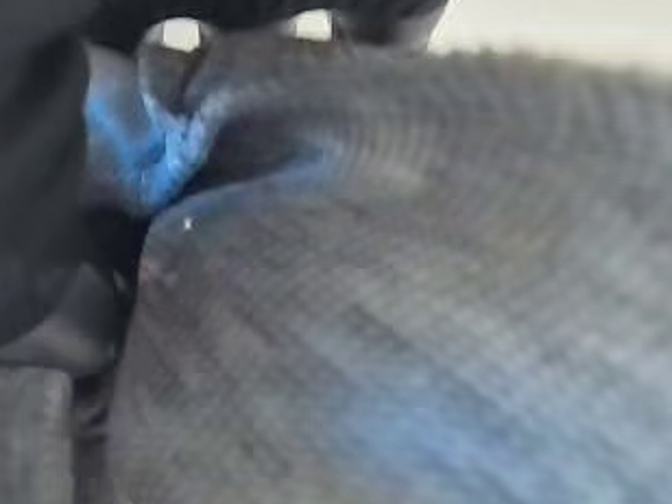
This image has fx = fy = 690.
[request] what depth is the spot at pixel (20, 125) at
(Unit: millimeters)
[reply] 66 millimeters.
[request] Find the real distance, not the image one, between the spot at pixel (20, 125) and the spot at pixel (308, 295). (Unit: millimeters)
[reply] 37 millimeters.
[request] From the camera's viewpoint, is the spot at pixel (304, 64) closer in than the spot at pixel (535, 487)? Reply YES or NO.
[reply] NO.
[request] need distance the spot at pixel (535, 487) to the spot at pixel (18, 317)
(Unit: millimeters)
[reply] 62 millimeters.
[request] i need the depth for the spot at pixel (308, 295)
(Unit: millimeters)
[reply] 81 millimeters.
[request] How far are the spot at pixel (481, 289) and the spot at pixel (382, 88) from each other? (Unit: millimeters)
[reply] 28 millimeters.
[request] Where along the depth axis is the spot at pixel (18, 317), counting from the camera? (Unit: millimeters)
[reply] 82 millimeters.
